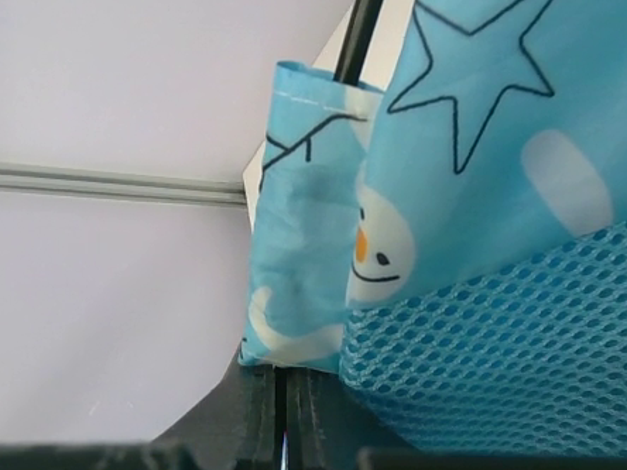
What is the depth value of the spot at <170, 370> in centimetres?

74.9

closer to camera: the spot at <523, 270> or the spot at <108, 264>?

spot at <523, 270>

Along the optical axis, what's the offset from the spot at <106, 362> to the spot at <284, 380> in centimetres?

-60.3

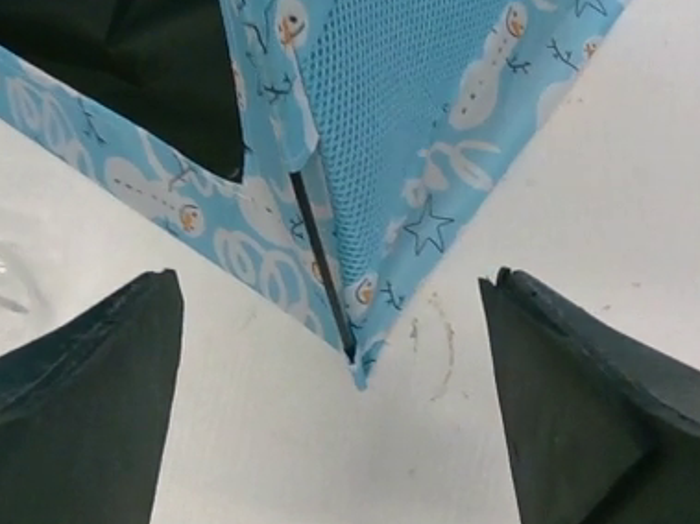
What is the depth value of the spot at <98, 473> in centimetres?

9.8

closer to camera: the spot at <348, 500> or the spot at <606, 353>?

spot at <606, 353>

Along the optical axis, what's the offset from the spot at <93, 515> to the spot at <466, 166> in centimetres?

22.9

